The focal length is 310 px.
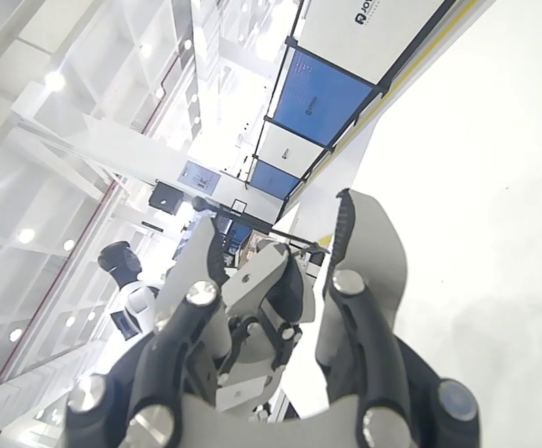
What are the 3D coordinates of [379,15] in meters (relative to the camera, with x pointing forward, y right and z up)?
(1.748, 0.662, 1.266)

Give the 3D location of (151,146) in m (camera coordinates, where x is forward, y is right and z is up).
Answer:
(3.719, -1.396, 0.927)

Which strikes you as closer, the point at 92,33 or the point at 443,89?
the point at 443,89

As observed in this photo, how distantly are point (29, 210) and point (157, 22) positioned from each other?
3.15 meters

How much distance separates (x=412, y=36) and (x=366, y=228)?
86.79 inches

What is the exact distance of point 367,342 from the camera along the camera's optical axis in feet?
0.24

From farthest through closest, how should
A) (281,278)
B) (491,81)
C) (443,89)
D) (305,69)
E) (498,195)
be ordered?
(305,69)
(443,89)
(491,81)
(498,195)
(281,278)

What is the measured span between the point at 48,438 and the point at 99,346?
1375 mm

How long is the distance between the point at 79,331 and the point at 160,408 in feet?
22.89

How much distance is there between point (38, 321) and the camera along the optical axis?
490.4 centimetres

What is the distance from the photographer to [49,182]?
420.9 centimetres

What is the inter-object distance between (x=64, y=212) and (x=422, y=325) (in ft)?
17.88

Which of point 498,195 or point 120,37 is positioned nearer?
point 498,195

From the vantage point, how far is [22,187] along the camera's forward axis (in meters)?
3.88

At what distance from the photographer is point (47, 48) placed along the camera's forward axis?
10.460 feet

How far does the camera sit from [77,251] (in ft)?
16.41

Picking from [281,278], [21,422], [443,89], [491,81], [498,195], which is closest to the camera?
[281,278]

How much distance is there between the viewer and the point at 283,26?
556.1 cm

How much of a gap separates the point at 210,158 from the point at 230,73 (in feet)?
5.54

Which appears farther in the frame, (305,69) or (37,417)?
(37,417)

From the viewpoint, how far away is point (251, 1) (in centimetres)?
550.6

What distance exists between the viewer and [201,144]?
584.7cm

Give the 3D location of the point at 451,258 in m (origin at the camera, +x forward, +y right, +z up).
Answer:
(0.263, 0.165, -0.031)
